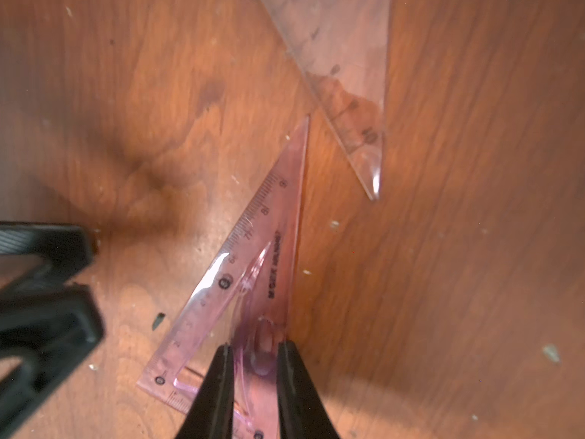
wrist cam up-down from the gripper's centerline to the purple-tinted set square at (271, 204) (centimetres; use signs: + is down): -5.5
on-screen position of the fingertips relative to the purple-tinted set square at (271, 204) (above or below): below
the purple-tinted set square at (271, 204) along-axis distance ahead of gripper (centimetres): 1.2
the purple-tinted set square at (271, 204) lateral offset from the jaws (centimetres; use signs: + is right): +0.3
